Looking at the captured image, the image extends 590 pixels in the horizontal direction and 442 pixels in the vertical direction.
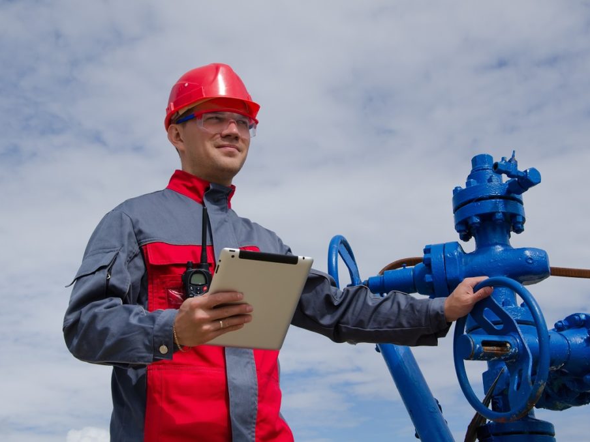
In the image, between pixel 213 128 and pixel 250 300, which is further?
pixel 213 128

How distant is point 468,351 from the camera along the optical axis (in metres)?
2.44

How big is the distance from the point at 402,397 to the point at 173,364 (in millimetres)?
1859

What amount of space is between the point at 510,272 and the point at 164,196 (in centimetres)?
173

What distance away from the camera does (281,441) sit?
2.32m

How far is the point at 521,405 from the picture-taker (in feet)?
7.59

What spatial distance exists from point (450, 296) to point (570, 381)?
1133 millimetres

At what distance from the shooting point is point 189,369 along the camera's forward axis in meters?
2.19

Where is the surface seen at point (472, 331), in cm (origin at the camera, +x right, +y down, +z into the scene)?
(77, 48, 296)

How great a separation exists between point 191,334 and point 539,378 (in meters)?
1.21

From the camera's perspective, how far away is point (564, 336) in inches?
124

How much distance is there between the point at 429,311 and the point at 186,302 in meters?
1.00

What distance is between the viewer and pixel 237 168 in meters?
2.64

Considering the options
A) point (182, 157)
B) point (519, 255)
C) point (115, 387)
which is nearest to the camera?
point (115, 387)

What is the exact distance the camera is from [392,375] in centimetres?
374

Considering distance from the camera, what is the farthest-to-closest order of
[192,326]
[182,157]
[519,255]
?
[519,255], [182,157], [192,326]

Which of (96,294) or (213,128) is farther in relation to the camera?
(213,128)

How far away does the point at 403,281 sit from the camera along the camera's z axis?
362cm

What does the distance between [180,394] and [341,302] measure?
728 millimetres

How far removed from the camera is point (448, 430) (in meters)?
3.54

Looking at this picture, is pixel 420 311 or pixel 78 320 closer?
pixel 78 320

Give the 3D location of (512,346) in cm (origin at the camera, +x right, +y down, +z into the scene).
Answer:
(80, 46, 252)

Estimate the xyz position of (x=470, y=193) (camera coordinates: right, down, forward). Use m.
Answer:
(0.88, -0.14, 3.45)
